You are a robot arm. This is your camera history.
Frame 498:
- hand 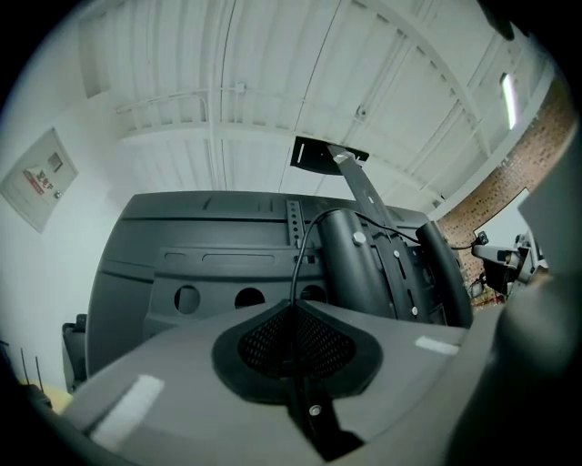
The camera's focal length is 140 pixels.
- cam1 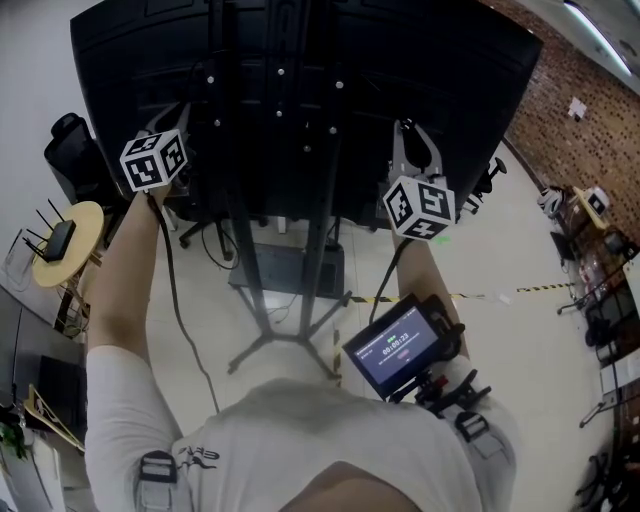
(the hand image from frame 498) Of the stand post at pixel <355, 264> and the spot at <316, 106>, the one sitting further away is the spot at <316, 106>.
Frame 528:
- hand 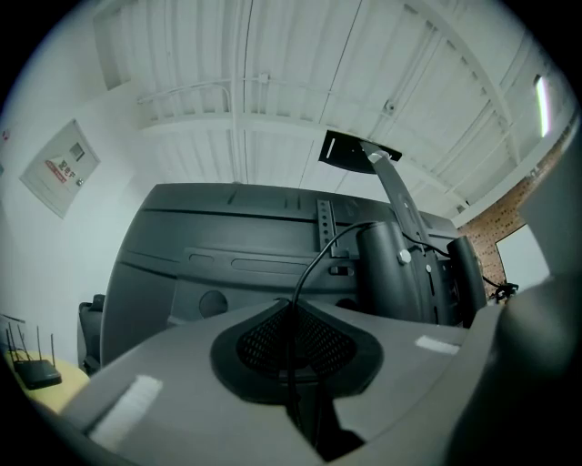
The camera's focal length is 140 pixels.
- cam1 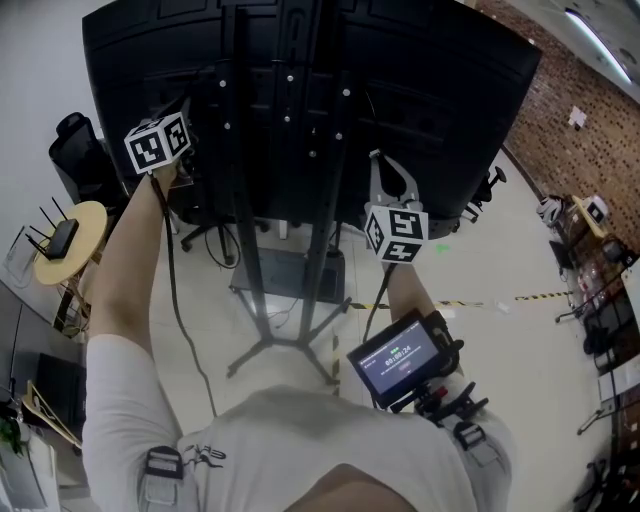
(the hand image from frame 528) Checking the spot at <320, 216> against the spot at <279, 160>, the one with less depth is the spot at <320, 216>.
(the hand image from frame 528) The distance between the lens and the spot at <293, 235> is 26 centimeters.
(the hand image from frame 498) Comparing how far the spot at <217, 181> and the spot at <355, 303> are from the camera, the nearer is the spot at <355, 303>.
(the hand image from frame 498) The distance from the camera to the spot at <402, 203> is 230 centimeters.
